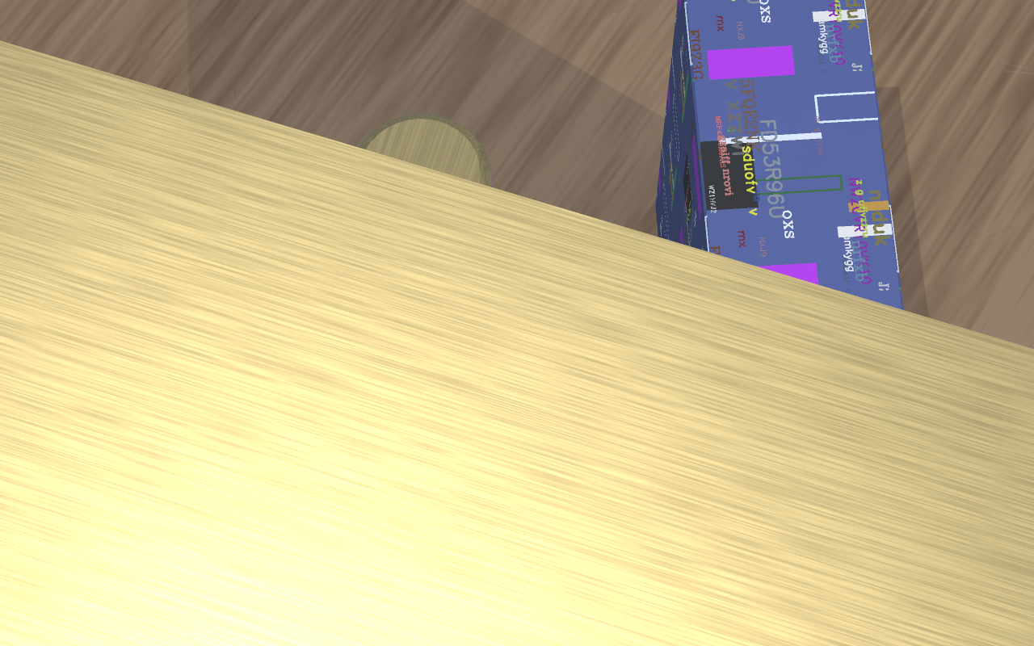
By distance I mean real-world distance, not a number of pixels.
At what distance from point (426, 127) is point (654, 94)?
181 millimetres

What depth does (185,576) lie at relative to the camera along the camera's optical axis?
0.384m

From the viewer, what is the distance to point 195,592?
0.383 meters

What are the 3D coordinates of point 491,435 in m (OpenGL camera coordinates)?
(-0.004, -0.019, -0.392)

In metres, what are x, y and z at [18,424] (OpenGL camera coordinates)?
(-0.084, -0.017, -0.394)

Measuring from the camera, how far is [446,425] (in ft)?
1.289

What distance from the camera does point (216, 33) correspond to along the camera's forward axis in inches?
40.96

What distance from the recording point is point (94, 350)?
39.8cm

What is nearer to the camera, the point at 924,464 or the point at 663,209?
the point at 924,464

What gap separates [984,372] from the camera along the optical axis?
1.296ft

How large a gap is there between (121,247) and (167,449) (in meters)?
0.038

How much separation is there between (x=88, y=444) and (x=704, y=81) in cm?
43.9

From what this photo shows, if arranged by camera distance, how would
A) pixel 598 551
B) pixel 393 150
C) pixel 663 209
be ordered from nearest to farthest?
pixel 598 551 → pixel 393 150 → pixel 663 209

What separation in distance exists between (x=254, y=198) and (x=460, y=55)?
635 mm

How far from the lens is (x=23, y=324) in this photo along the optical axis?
0.400 m

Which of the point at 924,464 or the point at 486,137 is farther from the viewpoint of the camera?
the point at 486,137

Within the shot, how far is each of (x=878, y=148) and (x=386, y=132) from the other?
0.628 ft

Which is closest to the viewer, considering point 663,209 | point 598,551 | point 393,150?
point 598,551

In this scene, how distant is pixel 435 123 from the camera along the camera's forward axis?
87.6 centimetres

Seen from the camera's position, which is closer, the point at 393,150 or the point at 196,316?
the point at 196,316

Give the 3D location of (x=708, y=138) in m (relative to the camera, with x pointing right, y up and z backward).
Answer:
(0.065, 0.062, -0.790)

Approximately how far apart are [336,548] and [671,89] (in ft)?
1.712

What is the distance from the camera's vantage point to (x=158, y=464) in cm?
39.1
